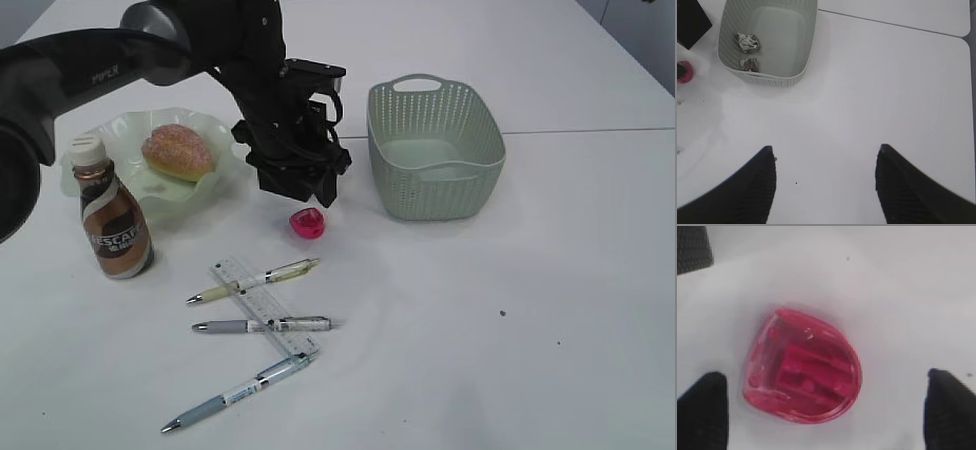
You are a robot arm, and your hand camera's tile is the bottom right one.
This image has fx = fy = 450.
Prompt: Is the fingertip distance to the sharpener near (801, 379) shorter than 2 inches? Format: JSON
Response: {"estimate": true}

